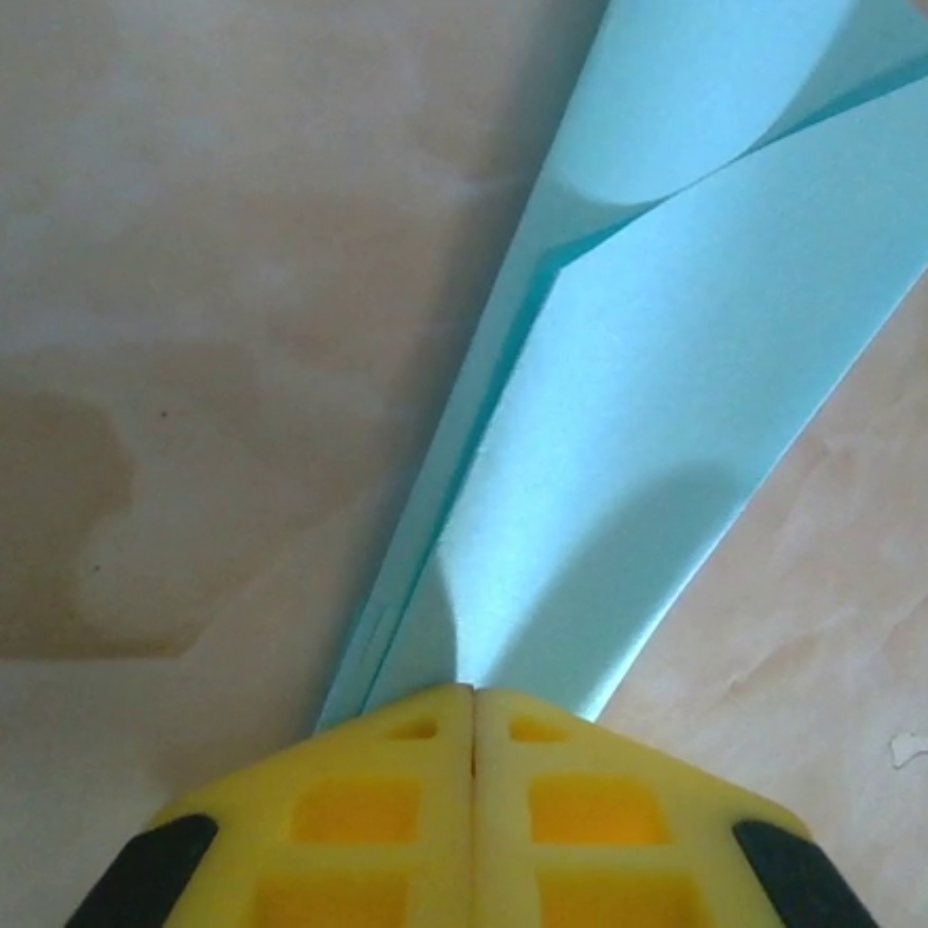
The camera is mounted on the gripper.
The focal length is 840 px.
According to the wrist camera, the light-blue paper plane @ column 774, row 144 sits relative to the claw's center line at 0.06 m up.
The off-center distance of the light-blue paper plane @ column 774, row 144 from the gripper centerline is 0.04 m to the right.
The along-axis distance from the fingertips to the light-blue paper plane @ column 774, row 144 works out to 0.04 m.
